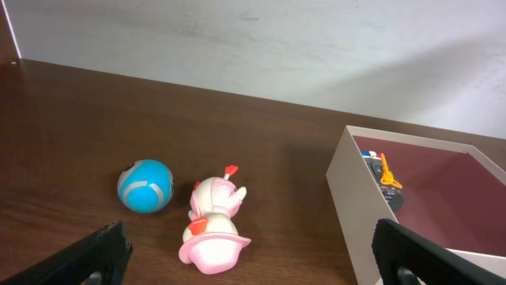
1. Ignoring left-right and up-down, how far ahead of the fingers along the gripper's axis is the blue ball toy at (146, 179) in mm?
Around 151 mm to go.
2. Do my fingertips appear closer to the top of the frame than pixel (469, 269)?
Yes.
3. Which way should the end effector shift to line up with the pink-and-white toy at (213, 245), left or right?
Left, judging by the image.
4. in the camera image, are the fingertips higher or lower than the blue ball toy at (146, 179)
The fingertips are lower in the camera image.
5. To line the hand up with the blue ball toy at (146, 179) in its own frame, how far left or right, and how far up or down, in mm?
The in-plane displacement from the gripper axis to the blue ball toy at (146, 179) amounts to 111 mm to the left and 78 mm down.
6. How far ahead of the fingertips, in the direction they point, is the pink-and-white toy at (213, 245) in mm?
Around 94 mm to go.
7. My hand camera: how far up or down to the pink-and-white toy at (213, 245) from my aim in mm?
Roughly 109 mm down.
